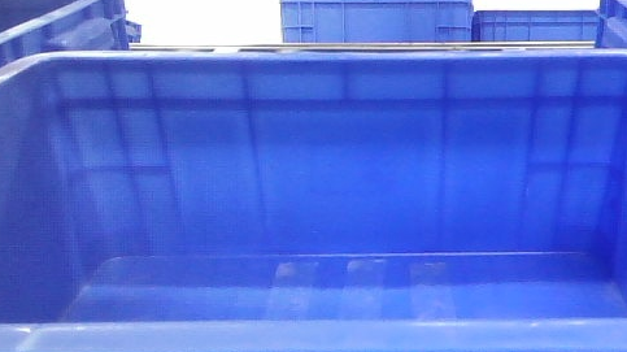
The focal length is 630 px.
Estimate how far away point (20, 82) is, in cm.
38.7
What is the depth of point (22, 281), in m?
0.39
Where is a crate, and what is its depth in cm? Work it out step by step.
Location: (318, 14)
Edges: (282, 14), (471, 14)
Apparent size = 471 - 282 = 189 px
Physical size: about 34.2 cm
Depth = focal length * physical size / apparent size = 630 * 34.2 / 189 = 114.0 cm
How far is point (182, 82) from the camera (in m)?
0.42
